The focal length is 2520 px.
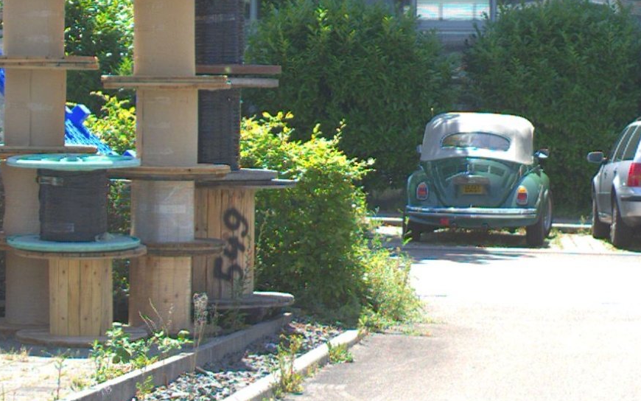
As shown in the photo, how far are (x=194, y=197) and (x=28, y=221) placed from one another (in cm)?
108

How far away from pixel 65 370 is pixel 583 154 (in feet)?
69.6

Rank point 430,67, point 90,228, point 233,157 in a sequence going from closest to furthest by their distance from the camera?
point 90,228, point 233,157, point 430,67

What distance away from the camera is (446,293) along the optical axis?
833 inches

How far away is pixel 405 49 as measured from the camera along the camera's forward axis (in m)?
33.8

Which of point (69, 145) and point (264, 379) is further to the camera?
point (69, 145)

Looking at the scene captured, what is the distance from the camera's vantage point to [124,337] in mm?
15197

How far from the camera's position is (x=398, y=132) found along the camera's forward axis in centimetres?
3385

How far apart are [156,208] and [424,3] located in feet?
71.3

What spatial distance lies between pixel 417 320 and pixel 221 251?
2.92m

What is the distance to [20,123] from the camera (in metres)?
17.4

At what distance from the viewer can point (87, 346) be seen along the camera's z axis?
15.0m

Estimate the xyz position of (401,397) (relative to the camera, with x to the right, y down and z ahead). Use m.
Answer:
(0.45, 1.09, 14.05)

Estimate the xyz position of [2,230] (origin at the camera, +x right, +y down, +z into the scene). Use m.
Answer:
(-2.10, 0.20, 16.68)

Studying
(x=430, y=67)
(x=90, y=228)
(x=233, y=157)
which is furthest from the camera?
(x=430, y=67)

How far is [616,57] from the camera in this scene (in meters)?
34.3

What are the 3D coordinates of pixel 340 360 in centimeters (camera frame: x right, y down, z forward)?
(12, 96, 1530)

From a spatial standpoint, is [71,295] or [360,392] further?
[71,295]

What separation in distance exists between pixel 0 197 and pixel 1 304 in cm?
70

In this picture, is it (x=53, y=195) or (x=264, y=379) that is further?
(x=53, y=195)

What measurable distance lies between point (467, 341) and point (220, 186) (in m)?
2.22

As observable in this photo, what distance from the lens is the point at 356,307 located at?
1807cm

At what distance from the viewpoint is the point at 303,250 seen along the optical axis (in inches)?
717
